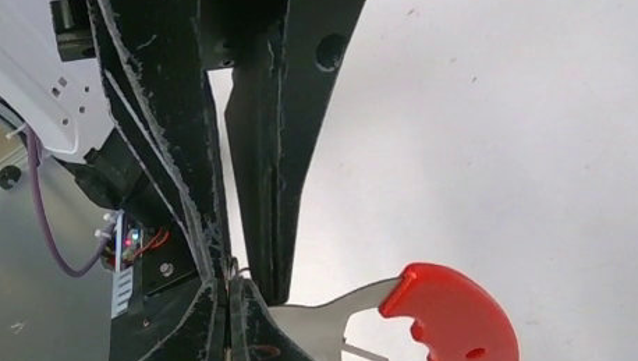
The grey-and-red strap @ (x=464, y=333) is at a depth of 7.6 inches.
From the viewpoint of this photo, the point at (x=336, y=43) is 5.6 inches away.
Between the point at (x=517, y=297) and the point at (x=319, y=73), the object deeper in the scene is the point at (x=517, y=297).
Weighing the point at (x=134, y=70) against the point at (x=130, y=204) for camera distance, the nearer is the point at (x=134, y=70).
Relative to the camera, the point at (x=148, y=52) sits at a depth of 4.8 inches.
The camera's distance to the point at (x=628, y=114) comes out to 18.0 inches.
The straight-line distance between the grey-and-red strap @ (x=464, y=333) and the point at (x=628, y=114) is 12.8 inches.
